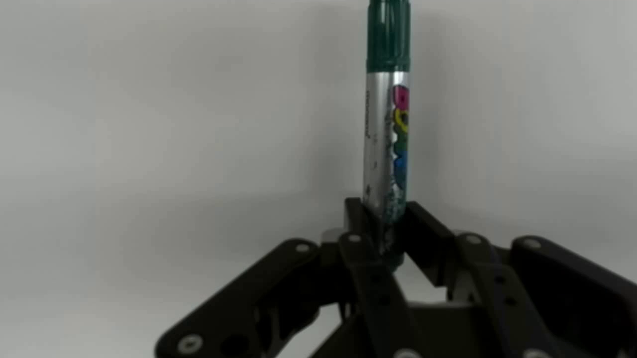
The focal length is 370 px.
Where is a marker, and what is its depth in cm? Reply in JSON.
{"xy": [385, 154], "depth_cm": 14.8}
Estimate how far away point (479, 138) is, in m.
0.18
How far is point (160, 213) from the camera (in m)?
0.21
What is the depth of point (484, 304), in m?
0.09
